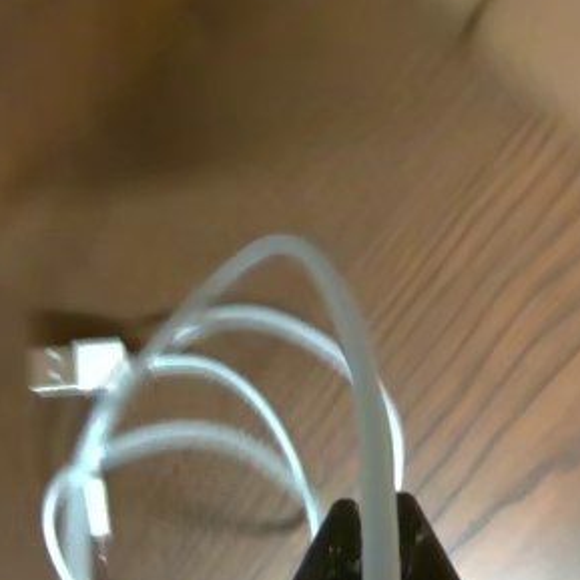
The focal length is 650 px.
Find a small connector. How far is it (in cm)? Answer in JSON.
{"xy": [73, 368], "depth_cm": 20.4}
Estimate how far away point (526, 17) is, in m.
0.204
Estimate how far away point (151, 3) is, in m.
0.202
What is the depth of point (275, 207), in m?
0.209
